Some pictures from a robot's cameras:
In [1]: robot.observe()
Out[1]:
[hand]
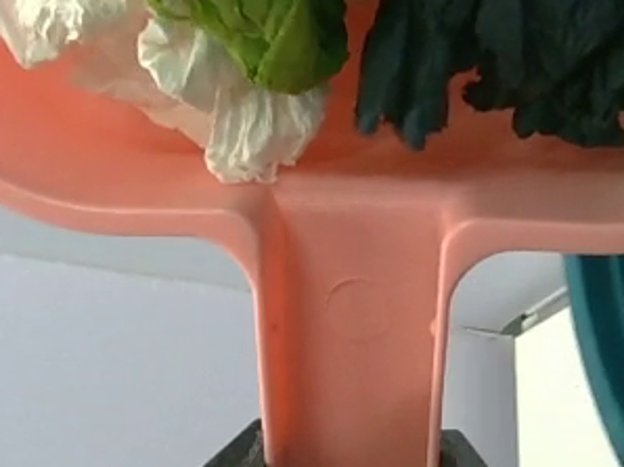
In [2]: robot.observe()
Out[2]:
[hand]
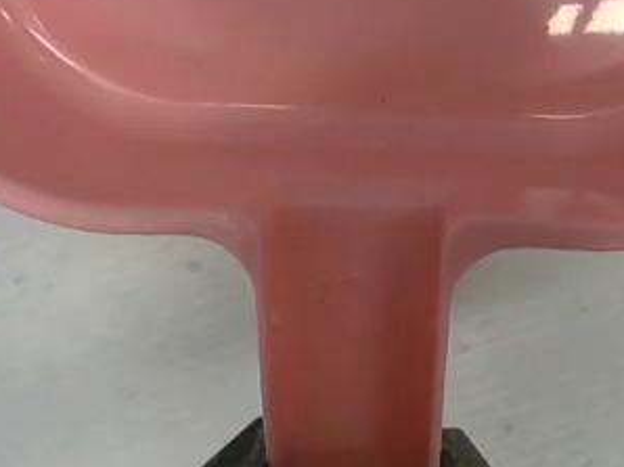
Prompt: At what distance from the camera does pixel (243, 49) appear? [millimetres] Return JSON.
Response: {"value_mm": 133}

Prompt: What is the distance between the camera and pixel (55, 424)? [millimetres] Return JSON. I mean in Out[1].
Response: {"value_mm": 629}

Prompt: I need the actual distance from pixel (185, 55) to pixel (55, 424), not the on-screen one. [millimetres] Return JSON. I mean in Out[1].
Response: {"value_mm": 573}

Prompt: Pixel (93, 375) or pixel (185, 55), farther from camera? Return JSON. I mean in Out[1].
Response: {"value": "pixel (93, 375)"}

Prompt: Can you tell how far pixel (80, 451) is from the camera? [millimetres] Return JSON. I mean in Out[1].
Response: {"value_mm": 625}

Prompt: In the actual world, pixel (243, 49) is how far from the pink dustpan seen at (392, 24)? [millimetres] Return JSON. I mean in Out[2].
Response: {"value_mm": 23}

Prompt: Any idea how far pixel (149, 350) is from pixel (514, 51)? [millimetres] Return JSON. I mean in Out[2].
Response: {"value_mm": 102}

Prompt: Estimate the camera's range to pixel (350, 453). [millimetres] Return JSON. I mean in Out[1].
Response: {"value_mm": 117}

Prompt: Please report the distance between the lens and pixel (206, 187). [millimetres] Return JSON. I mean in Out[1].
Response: {"value_mm": 115}

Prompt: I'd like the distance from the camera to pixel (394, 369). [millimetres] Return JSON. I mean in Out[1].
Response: {"value_mm": 113}

